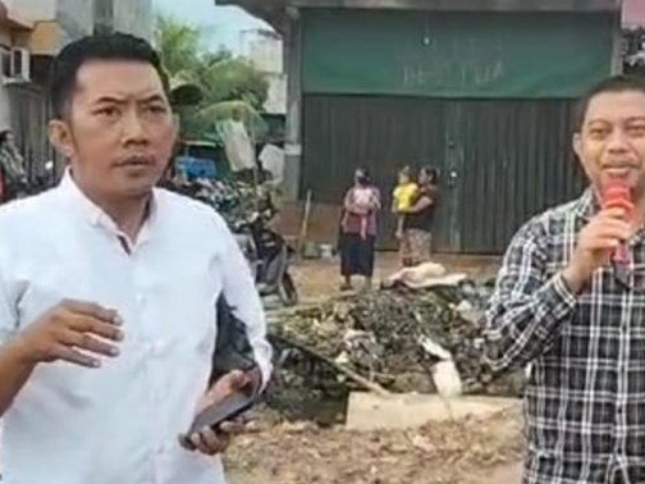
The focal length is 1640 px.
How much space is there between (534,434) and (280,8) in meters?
17.2

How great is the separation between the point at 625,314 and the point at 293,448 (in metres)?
4.78

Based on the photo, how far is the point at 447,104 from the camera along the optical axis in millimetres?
20270

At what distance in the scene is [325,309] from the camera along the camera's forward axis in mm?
11492

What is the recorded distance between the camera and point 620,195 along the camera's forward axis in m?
2.99

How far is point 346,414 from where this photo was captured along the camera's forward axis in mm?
9050

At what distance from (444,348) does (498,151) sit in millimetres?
10276

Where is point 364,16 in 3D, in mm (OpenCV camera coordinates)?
(509, -2766, 20104)

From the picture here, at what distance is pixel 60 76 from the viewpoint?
2614mm

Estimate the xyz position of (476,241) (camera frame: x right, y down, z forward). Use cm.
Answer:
(192, -1, 2045)

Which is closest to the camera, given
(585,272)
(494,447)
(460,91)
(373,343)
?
(585,272)

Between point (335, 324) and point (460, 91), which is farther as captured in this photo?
point (460, 91)

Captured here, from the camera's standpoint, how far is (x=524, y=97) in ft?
66.4

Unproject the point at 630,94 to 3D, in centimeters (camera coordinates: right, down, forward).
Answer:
(59, -28, 314)

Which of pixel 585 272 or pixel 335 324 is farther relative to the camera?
pixel 335 324

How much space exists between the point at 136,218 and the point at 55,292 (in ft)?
0.65

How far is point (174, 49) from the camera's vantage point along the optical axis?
44.5m

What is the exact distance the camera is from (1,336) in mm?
2401

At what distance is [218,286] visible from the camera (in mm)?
2594

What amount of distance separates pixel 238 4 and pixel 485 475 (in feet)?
43.7

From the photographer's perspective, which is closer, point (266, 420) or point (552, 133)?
point (266, 420)

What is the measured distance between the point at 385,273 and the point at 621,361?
1489 centimetres

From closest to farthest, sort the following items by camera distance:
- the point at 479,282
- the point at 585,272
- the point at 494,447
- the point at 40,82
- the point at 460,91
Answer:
1. the point at 585,272
2. the point at 494,447
3. the point at 479,282
4. the point at 460,91
5. the point at 40,82
